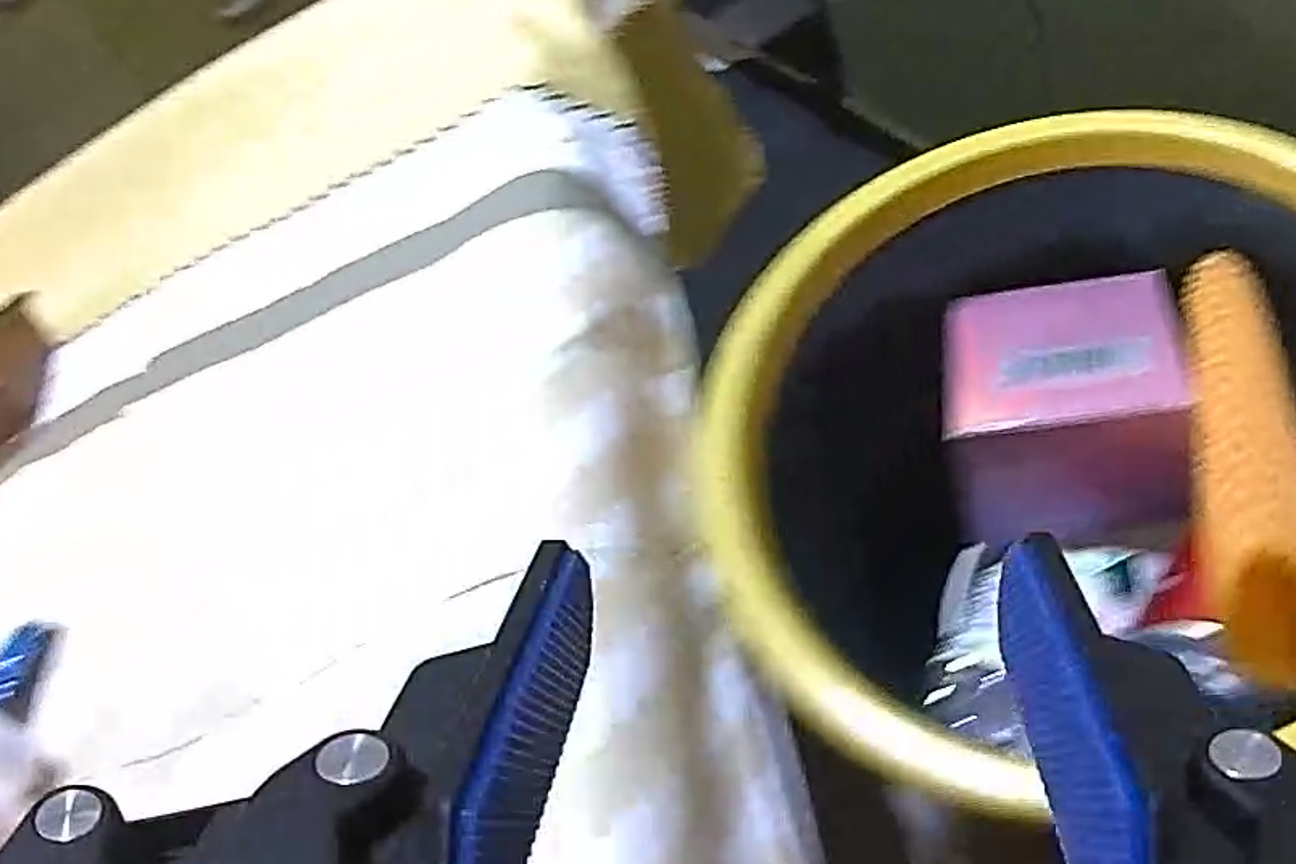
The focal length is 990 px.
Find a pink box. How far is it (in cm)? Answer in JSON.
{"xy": [1064, 387], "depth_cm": 31.2}
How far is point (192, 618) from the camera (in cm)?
23.8
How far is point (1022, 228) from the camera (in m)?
0.351
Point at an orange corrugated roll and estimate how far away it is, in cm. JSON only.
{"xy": [1271, 561], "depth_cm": 22.2}
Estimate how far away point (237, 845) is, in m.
0.062
